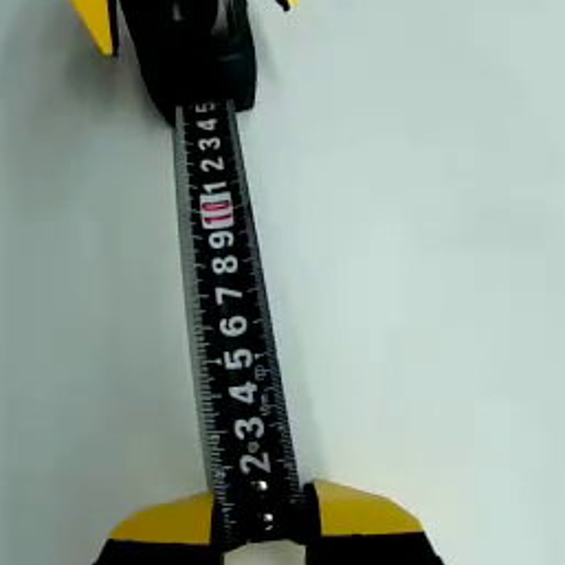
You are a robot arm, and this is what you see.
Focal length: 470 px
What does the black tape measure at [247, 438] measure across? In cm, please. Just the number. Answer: 2.3
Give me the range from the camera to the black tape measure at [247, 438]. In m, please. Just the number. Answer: 0.121
